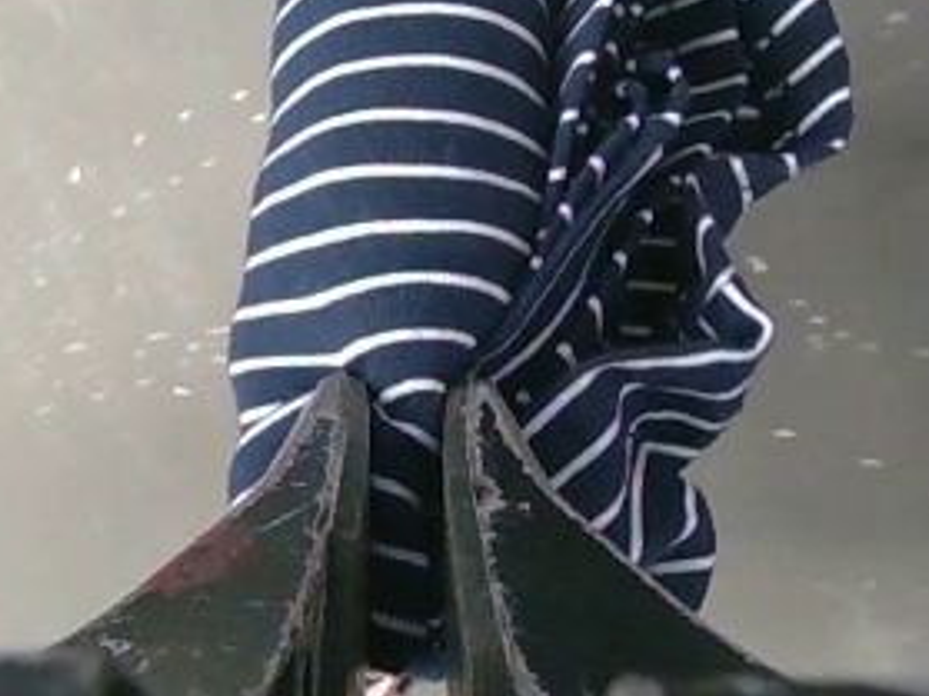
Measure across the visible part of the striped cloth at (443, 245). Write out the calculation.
Actual size: about 6.2 cm
Opposite edges: (257, 195), (771, 333)
Size in the image = sqrt((771 - 257)^2 + (333 - 195)^2) = 532 px
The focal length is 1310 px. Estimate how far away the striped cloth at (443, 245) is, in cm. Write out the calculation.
Depth = focal length * actual size / size in the image = 1310 * 6.2 / 532 = 15.3 cm
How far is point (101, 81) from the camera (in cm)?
29.9
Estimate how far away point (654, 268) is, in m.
0.15
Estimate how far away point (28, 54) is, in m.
0.31
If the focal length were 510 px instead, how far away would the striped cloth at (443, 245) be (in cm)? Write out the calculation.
Depth = focal length * actual size / size in the image = 510 * 6.2 / 532 = 5.9 cm
